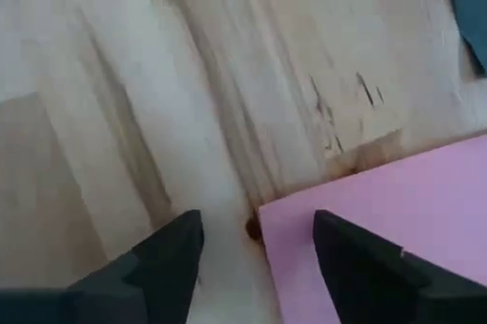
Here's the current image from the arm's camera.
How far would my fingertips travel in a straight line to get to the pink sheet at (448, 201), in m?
0.083 meters.
